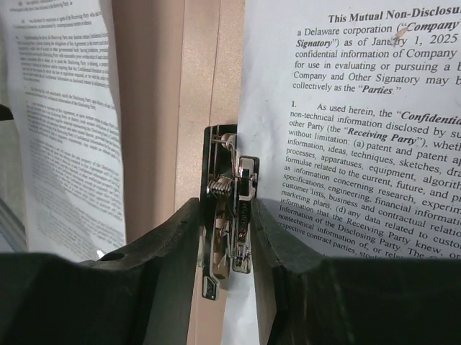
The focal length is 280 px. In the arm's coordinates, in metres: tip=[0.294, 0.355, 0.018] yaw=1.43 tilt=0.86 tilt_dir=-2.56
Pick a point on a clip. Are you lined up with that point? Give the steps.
Clip: at (229, 175)
Going straight down, the gripper lands at: (226, 206)
Gap right in the picture ~ 0.001 m
Gap up in the picture ~ 0.016 m
Picture right, in the arm's axes = (cos(yaw), sin(yaw)) = (cos(1.43), sin(1.43)) = (0.140, 0.990)
Picture up, in the arm's axes = (-sin(yaw), cos(yaw)) = (-0.990, 0.140)
Move = gap right * picture right + gap up * picture up = 0.001 * (0.140, 0.990) + 0.016 * (-0.990, 0.140) = (-0.016, 0.003) m
Target = tip + move = (0.294, 0.355) + (-0.016, 0.003) = (0.278, 0.358) m
Length of the move = sqrt((-0.016)**2 + 0.003**2) = 0.016 m
Lined up (within 0.02 m)? 0.016 < 0.02, so yes
